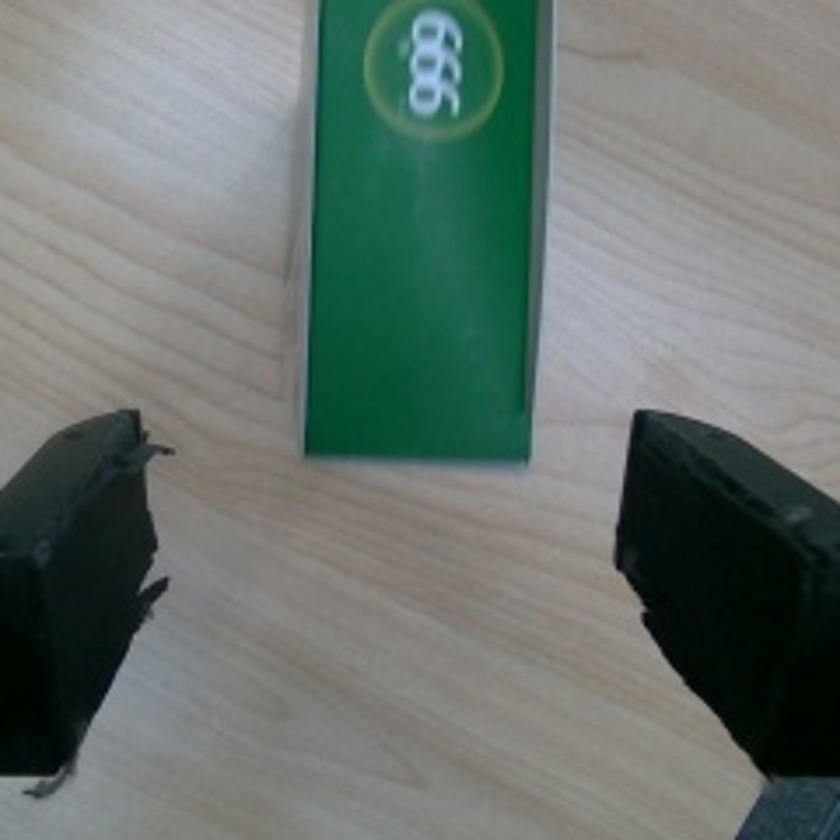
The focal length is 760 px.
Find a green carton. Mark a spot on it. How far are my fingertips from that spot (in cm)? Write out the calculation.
Where the fingertips would meet: pixel (384, 463), depth: about 11.2 cm
Green carton: pixel (425, 225), depth: about 8.7 cm
Ahead = object depth - fingertip depth = 8.7 - 11.2 = -2.5 cm
Right of the fingertips: about 0.3 cm
Down from the fingertips: about -2.9 cm
Distance = sqrt(ahead^2 + right^2 + down^2) = sqrt((-2.5)^2 + 0.3^2 + (-2.9)^2) = 3.8 cm
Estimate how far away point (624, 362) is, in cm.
23.2
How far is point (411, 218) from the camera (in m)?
0.09
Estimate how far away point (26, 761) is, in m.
0.07
